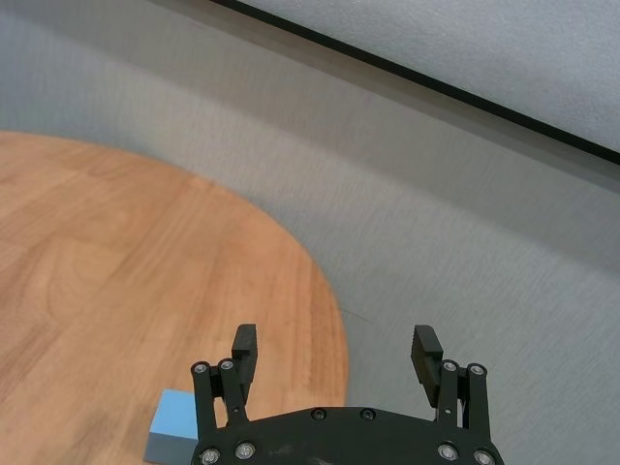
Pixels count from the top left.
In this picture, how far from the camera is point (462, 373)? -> about 13.7 centimetres
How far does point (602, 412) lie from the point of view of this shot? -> about 57.2 centimetres
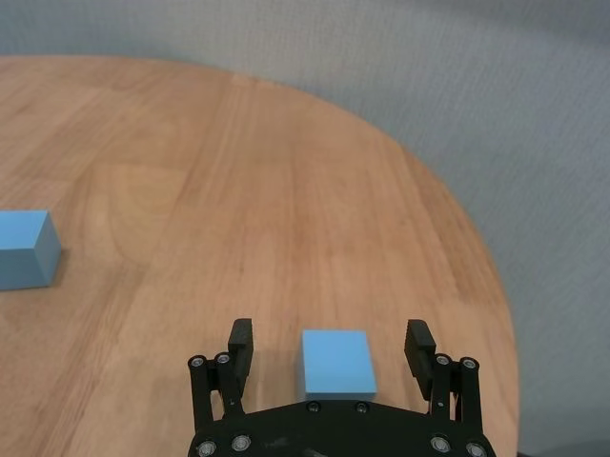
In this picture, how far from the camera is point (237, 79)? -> about 46.9 centimetres
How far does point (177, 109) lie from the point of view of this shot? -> about 38.5 centimetres
